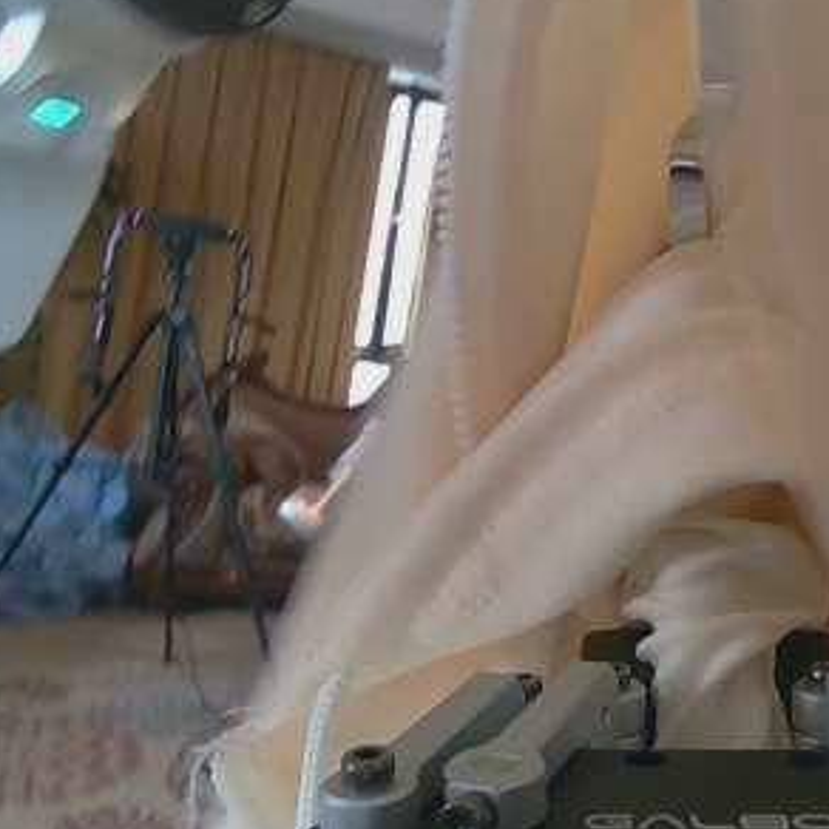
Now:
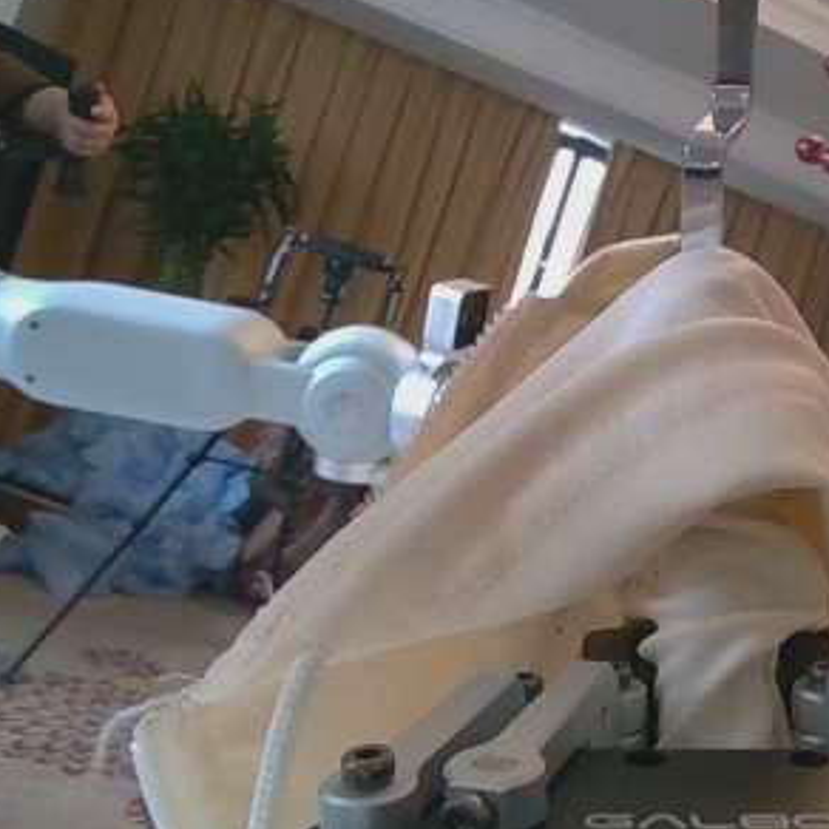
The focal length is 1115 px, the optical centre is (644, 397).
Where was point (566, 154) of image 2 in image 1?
[401, 102]
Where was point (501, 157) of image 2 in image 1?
[334, 113]
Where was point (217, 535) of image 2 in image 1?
[102, 544]
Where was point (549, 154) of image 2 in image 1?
[384, 104]
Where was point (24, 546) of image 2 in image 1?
out of view
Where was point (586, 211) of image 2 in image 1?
[431, 158]
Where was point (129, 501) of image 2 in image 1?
out of view
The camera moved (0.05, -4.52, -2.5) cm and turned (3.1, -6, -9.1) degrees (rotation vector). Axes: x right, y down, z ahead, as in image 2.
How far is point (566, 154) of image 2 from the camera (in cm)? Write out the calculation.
In image 1: (401, 102)
Lens distortion: small
With the camera's turn undone = (401, 102) rotated by (-3.1, 6, 9.1) degrees = (566, 145)
Shift in y = 145 - 154 = -9 px, too small to triangulate
Depth by eye ≈ 519.0 cm
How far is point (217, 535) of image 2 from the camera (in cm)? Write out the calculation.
In image 1: (102, 544)
Lens distortion: small
With the camera's turn undone = (102, 544) rotated by (-3.1, 6, 9.1) degrees = (216, 522)
Shift in y = 522 - 535 = -13 px
Pixels from centre = 522 - 397 = 125 px
Depth = (focal length * move down - pixels from centre * move ahead) / shift = (1115 * (-4.52) - 125 * (-2.5)) / (-13) = (-5039.8 - (-312.5)) / (-13) = -4727.3 / (-13) = 363.6 cm
